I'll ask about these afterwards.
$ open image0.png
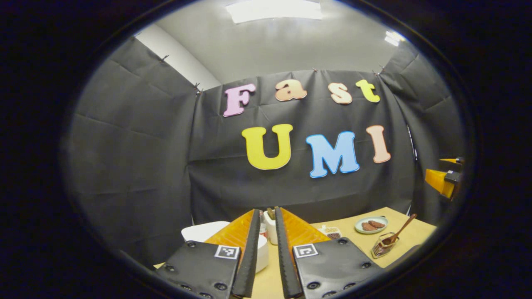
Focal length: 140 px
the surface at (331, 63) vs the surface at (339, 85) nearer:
The surface at (339, 85).
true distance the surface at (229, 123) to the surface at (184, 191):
75.6 cm.
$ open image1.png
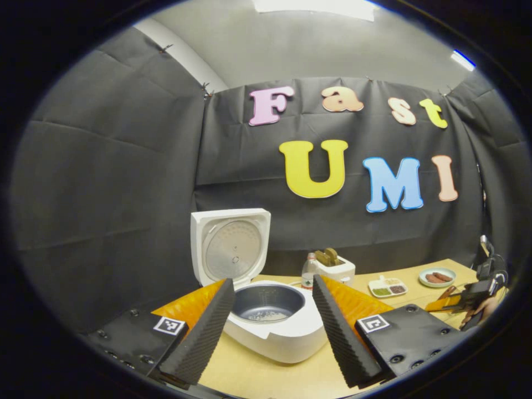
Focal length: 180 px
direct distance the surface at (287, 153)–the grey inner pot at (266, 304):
80.6 cm.
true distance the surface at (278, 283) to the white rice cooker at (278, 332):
29.7 cm.
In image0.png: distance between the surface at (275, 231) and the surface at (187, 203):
80.2 cm.
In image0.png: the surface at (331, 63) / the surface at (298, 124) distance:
213.1 cm.
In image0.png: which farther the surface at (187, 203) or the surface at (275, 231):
The surface at (187, 203).
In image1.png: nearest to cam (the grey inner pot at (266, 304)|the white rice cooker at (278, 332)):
The white rice cooker.
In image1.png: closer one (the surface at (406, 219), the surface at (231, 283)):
The surface at (231, 283).
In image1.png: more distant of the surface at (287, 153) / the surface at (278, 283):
The surface at (287, 153).
